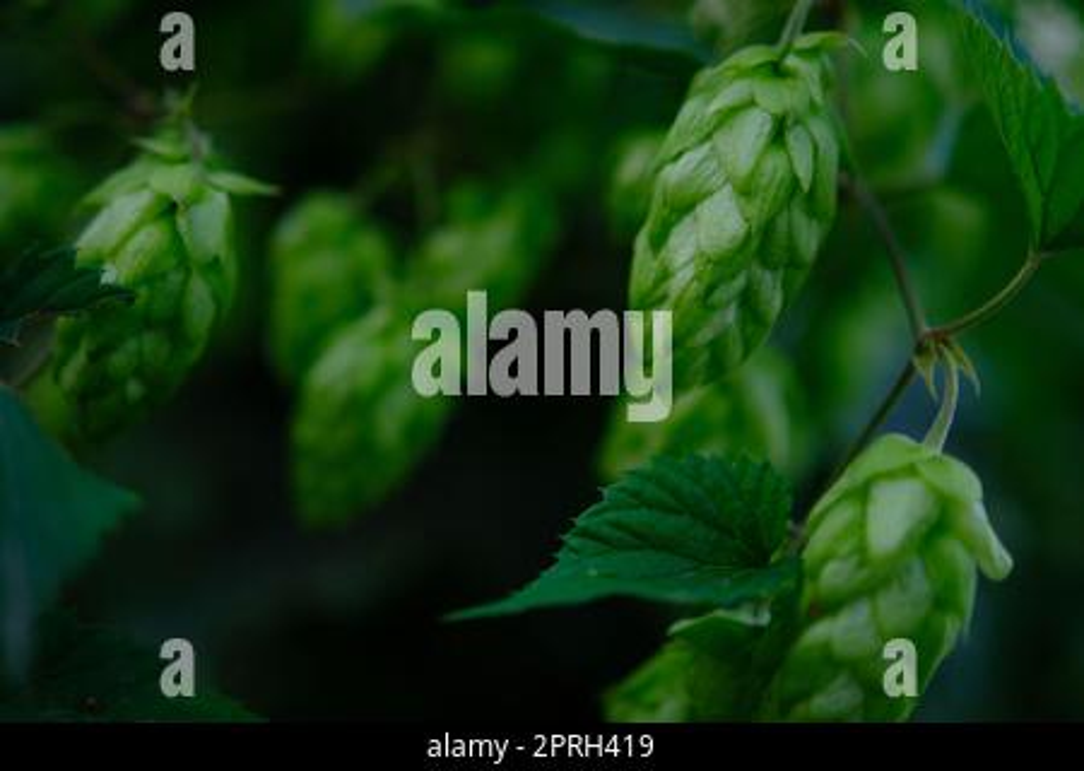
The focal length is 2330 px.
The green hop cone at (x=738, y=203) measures 2.0 cm across.
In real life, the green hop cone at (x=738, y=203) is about 4.2 cm long.
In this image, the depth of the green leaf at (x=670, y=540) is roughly 26.3 cm.
